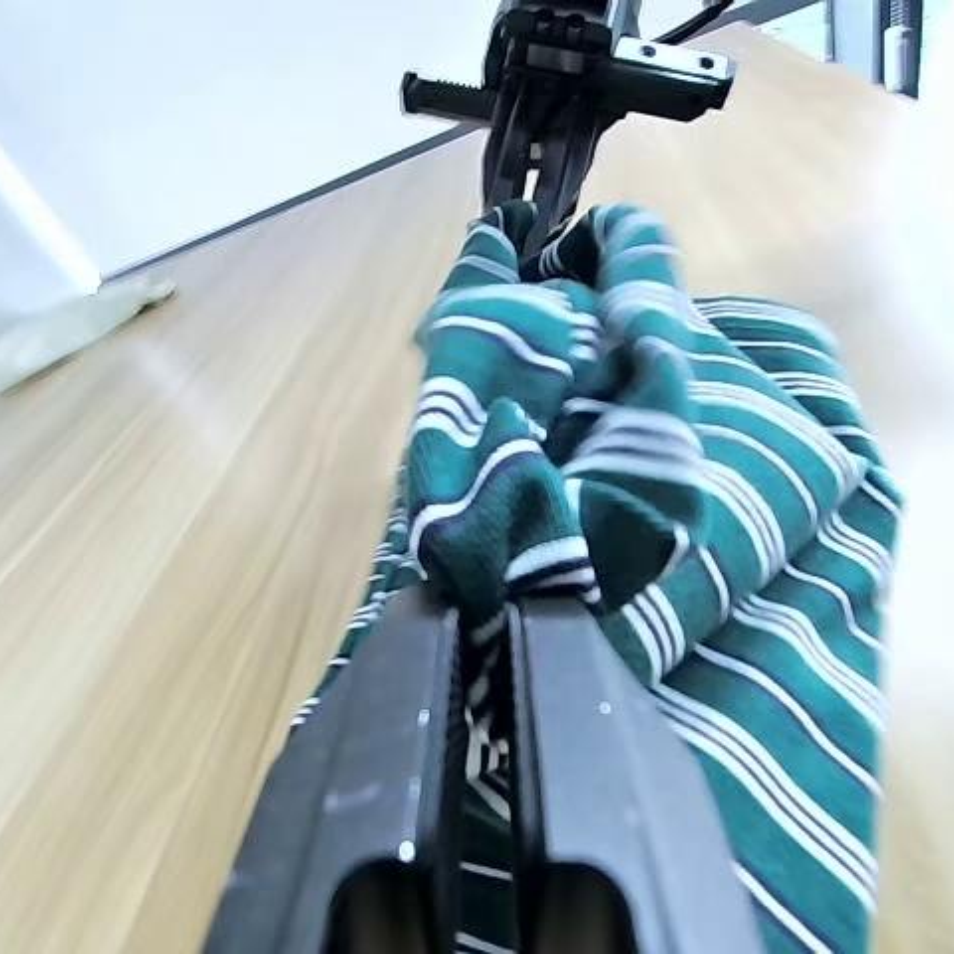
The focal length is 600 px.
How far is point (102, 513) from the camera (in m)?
0.356
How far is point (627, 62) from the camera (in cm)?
21.6
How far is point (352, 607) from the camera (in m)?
0.228
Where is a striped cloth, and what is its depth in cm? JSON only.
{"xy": [652, 452], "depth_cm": 9.9}
